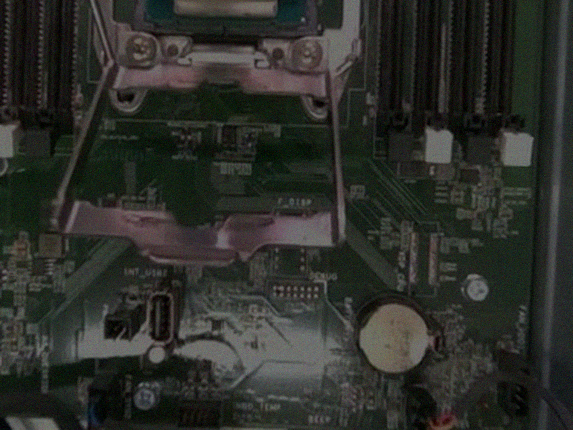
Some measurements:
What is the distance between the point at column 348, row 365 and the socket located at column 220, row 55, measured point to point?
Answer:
Straight-line distance, the point at column 348, row 365 to the socket located at column 220, row 55: 10 centimeters.
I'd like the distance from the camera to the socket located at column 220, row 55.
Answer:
The distance from the camera to the socket located at column 220, row 55 is 17 centimeters.
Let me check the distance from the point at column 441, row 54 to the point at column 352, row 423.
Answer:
The real-world distance between the point at column 441, row 54 and the point at column 352, row 423 is approximately 11 centimeters.
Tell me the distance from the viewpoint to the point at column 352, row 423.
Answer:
Looking through the camera, the point at column 352, row 423 is about 18 centimeters away.
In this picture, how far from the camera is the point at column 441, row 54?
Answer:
In this image, the depth of the point at column 441, row 54 is roughly 17 centimeters.
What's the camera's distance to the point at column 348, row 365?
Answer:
The point at column 348, row 365 lies at roughly 18 centimeters from the camera.
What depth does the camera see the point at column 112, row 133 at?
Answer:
Relative to the camera, the point at column 112, row 133 sits at a depth of 17 centimeters.
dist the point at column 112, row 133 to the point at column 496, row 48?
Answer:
The point at column 112, row 133 and the point at column 496, row 48 sit about 11 centimeters from each other.
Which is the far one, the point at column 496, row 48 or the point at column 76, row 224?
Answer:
Measured from the camera, the farther of the point at column 496, row 48 and the point at column 76, row 224 is the point at column 496, row 48.
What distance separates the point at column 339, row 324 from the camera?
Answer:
Seen from the camera, the point at column 339, row 324 lies at a depth of 18 centimeters.
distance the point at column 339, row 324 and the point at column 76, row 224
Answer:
From the point at column 339, row 324 to the point at column 76, row 224 it is 9 centimeters.
